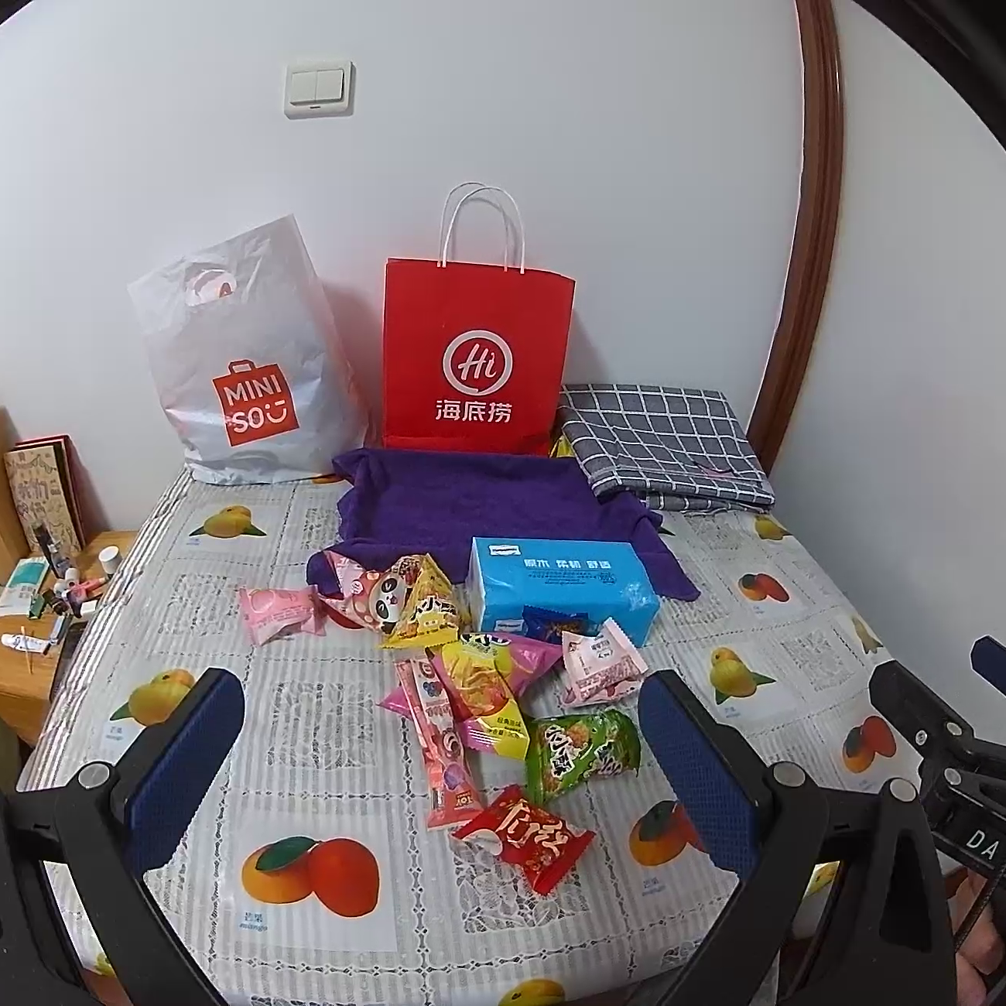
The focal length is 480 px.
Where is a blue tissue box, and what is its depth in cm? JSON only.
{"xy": [598, 581], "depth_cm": 37.9}
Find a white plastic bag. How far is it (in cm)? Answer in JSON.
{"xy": [258, 396], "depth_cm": 51.3}
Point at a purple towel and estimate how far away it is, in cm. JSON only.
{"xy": [409, 501], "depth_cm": 56.2}
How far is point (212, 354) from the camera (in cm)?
46.3
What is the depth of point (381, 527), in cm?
51.2
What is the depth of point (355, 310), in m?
0.593
